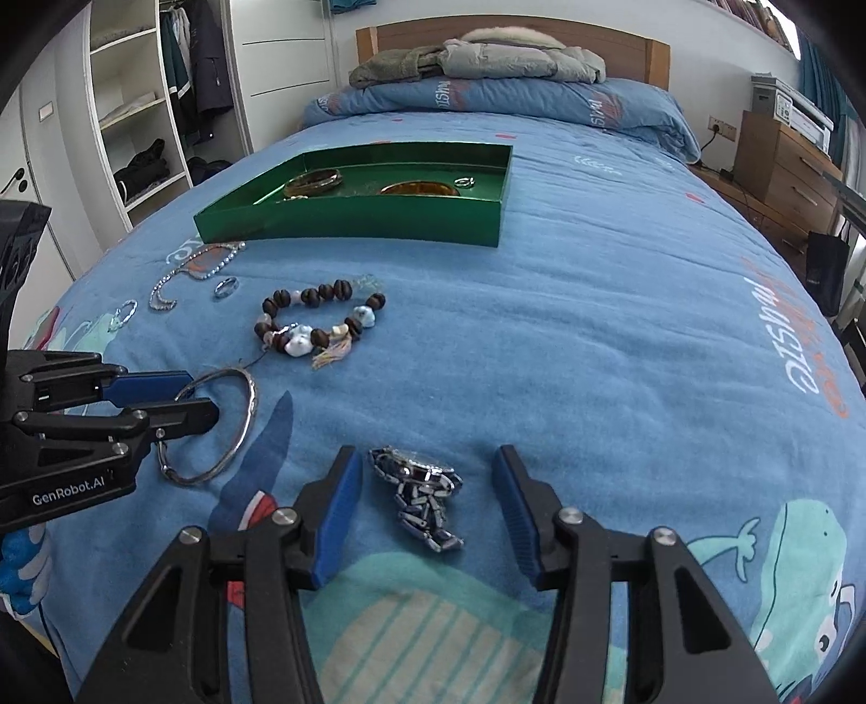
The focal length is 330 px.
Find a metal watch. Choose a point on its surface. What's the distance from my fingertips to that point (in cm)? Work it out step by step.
Where the fingertips would meet: at (431, 455), depth: about 12.9 cm
Metal watch: at (422, 493), depth: about 10.5 cm
Forward = object depth - fingertip depth = 10.5 - 12.9 = -2.4 cm
Right of the fingertips: about -0.3 cm
Down from the fingertips: about 0.7 cm
Straight-line distance = sqrt(forward^2 + right^2 + down^2) = sqrt((-2.4)^2 + (-0.3)^2 + 0.7^2) = 2.5 cm
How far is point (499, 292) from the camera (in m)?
0.181
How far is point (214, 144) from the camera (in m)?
1.131
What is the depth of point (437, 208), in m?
0.207
